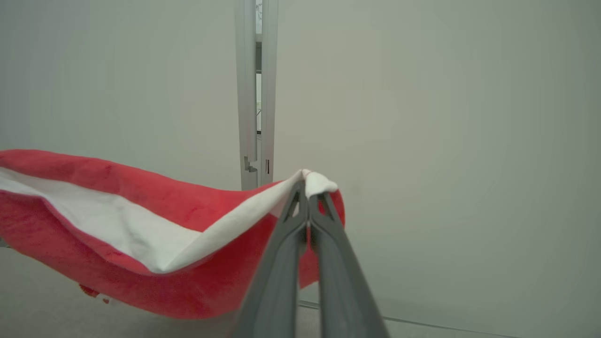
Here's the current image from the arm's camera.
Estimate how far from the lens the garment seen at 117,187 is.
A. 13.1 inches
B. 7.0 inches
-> B
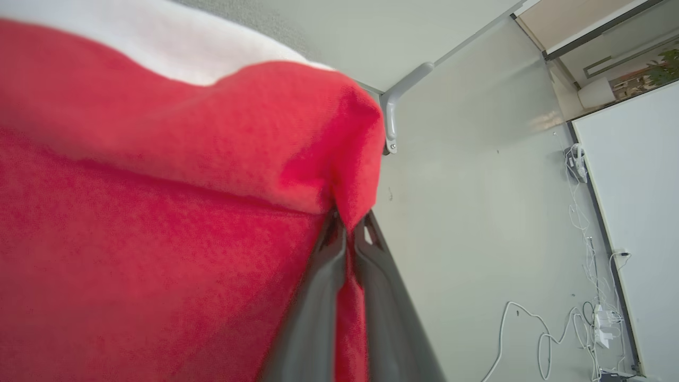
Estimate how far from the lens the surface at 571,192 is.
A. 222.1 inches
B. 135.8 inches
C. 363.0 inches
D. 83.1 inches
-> D
